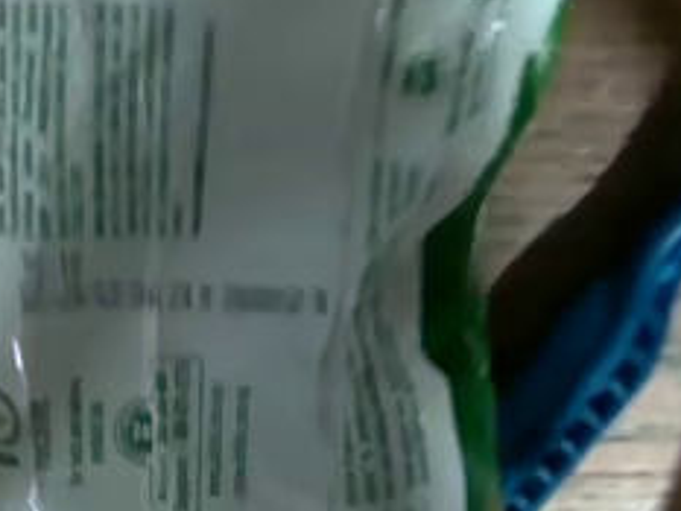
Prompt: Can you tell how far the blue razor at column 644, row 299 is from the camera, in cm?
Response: approx. 11.3 centimetres

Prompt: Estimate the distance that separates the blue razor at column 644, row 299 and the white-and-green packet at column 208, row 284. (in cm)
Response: approx. 5.6 centimetres

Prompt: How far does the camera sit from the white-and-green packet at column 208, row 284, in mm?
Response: approx. 82 millimetres

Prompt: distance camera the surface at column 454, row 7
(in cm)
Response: approx. 7.9 centimetres

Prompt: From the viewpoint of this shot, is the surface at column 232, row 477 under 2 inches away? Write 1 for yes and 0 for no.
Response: 0

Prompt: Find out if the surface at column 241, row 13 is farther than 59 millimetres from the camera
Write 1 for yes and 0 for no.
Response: 1

